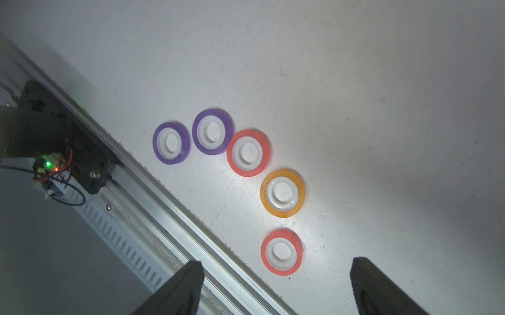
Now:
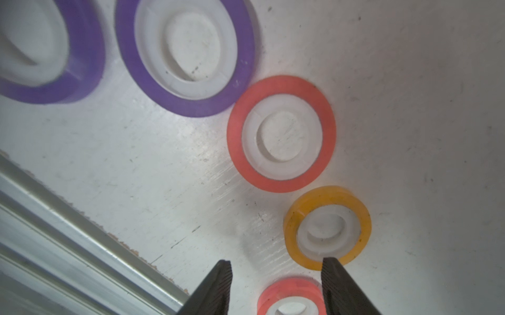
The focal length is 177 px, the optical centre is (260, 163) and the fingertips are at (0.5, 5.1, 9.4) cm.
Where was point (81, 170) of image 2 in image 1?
[183, 186]
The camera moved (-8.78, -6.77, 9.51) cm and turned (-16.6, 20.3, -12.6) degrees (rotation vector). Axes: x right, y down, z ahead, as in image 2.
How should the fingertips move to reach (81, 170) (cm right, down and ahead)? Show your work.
In image 1: (183, 186)
Lens distortion: small
Corrected for the turn = (183, 186) rotated by (16.6, -20.3, 12.6) degrees = (89, 102)
Disparity in y = 102 - 170 = -68 px
Pixels from centre = 102 - 163 = -61 px
Depth = (focal length · move down - pixels from centre · move ahead) / disparity = (177 · (-6.77) - (-61) · 9.51) / (-68) = (-1198.29 - (-580.11)) / (-68) = -618.18 / (-68) = 9.1 cm
Right of the camera = (x - centre x) · depth / focal length = (81 - 260) · 9.1 / 177 = -9.2 cm
Down from the camera = (y - centre y) · depth / focal length = (170 - 163) · 9.1 / 177 = 0.4 cm
From the fingertips = (right, down, depth) - fingertips = (-9.2, 0.4, 9.1) - (0.5, 5.1, 9.4) = (-9.7, -4.7, -0.3) cm
Would the fingertips close on that exact spot? no
